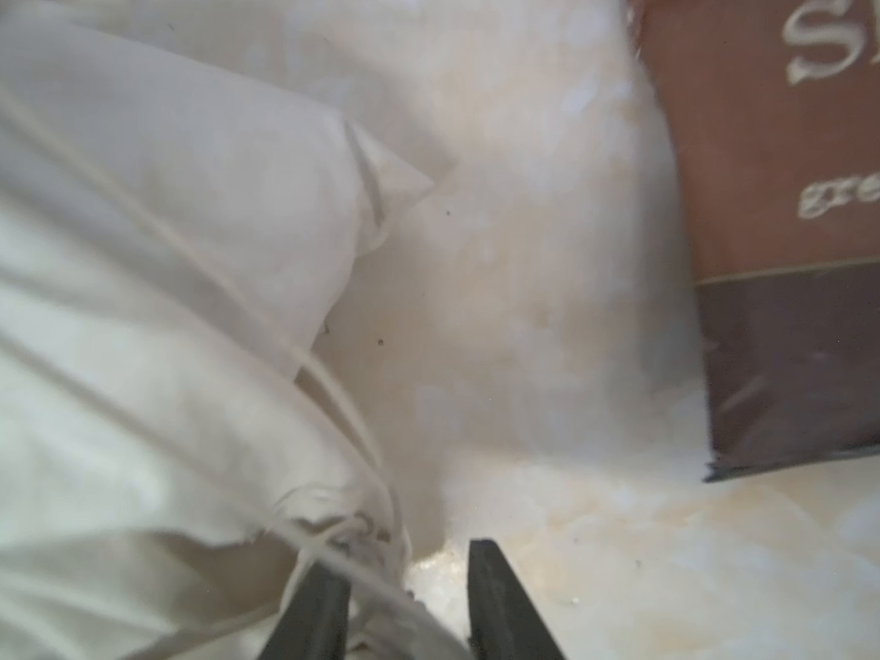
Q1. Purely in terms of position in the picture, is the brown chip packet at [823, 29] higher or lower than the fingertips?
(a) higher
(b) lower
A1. (a) higher

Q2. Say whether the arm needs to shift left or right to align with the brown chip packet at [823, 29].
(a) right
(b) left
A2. (a) right

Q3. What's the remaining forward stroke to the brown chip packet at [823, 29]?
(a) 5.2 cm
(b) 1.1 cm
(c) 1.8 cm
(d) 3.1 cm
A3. (a) 5.2 cm

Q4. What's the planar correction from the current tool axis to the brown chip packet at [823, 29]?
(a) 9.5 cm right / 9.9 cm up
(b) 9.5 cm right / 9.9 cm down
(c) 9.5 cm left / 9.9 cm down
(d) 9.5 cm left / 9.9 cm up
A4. (a) 9.5 cm right / 9.9 cm up

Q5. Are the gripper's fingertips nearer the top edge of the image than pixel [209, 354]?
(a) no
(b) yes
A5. (a) no

